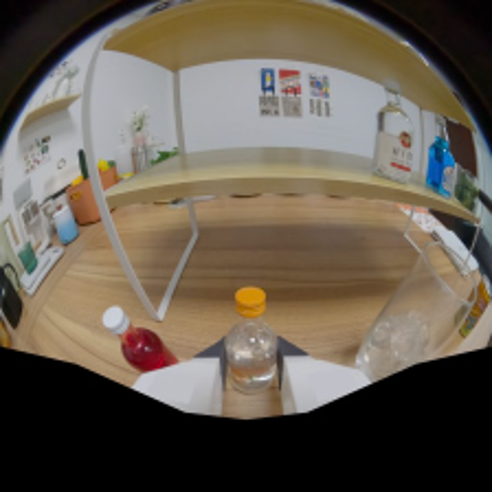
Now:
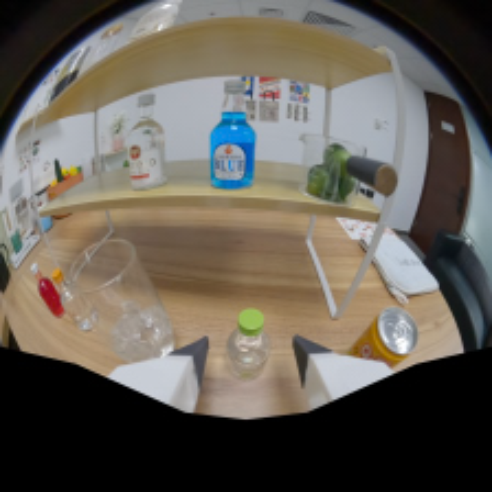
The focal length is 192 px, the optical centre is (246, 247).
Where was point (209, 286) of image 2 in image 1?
[375, 286]
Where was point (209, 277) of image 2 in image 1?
[369, 277]
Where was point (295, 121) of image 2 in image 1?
[318, 117]
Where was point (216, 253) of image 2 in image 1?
[354, 252]
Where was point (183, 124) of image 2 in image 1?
[204, 121]
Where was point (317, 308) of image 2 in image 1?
[439, 289]
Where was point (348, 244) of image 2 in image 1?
[426, 237]
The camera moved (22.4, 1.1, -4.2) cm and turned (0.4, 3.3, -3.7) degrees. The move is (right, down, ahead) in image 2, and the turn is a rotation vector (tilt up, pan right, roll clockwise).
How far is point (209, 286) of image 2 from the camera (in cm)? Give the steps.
Match in image 1: (375, 286)
Lens distortion: too large to triangulate
Estimated depth ≈ 27.9 cm
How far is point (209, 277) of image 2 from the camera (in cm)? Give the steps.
Match in image 1: (369, 277)
Lens distortion: too large to triangulate
Estimated depth ≈ 29.5 cm
